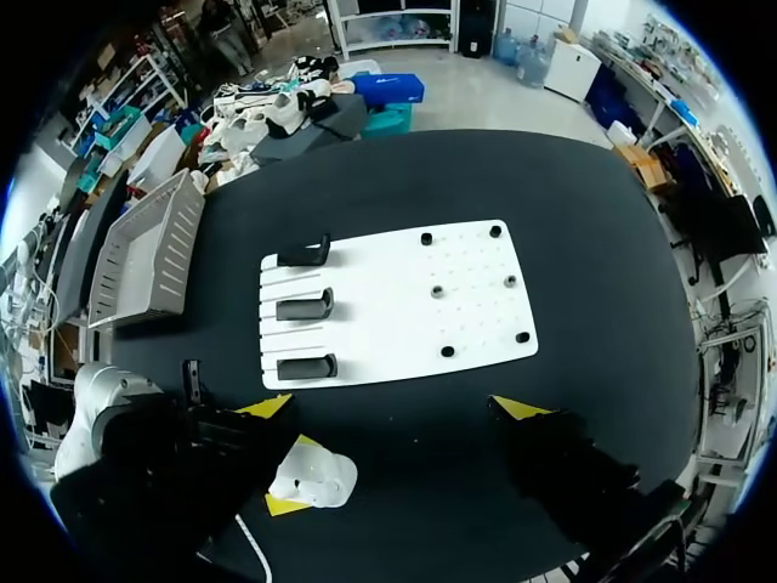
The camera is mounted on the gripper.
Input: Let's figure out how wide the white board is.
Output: 15.7 cm wide.
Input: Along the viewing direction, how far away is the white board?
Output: It's 25.5 cm away.
